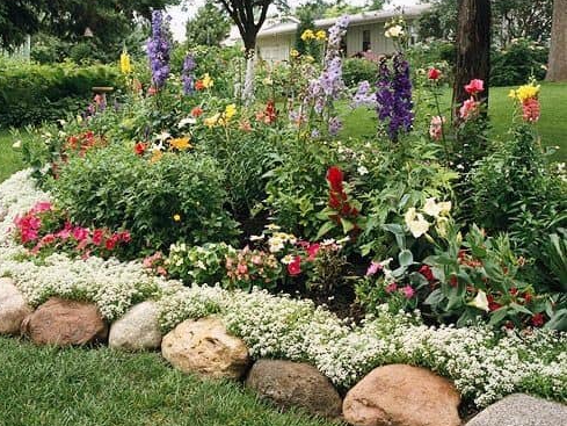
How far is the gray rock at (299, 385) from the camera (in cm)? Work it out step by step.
Opposite edges: (247, 374), (341, 399)
True size: about 37.0 cm
Size in pixels = sqrt((341 - 247)^2 + (399 - 374)^2) = 97 px
Focal length: about 670 px
Distance from the camera = focal length * true size / size in pixels = 670 * 37.0 / 97 = 255.6 cm
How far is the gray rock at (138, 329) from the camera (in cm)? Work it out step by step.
Opposite edges: (108, 333), (161, 333)
True size: about 24.0 cm
Size in pixels = 161 - 108 = 53 px
Distance from the camera = focal length * true size / size in pixels = 670 * 24.0 / 53 = 303.4 cm
